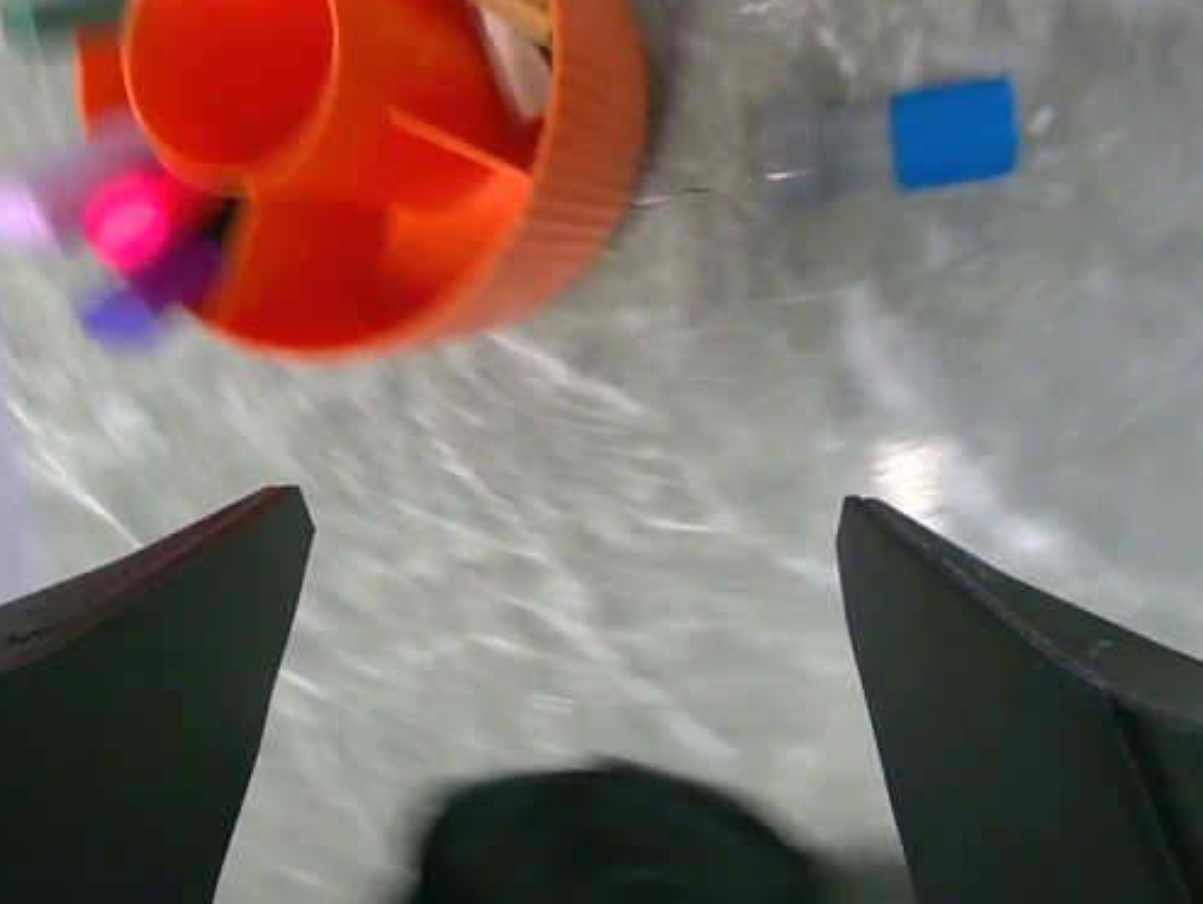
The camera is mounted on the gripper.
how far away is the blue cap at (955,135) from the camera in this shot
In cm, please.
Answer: Looks like 24.9 cm.
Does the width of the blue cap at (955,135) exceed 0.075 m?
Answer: Nope.
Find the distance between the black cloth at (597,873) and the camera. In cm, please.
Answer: 33.6 cm or so.
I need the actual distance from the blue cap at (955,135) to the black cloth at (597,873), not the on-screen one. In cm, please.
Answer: Approximately 27.0 cm.
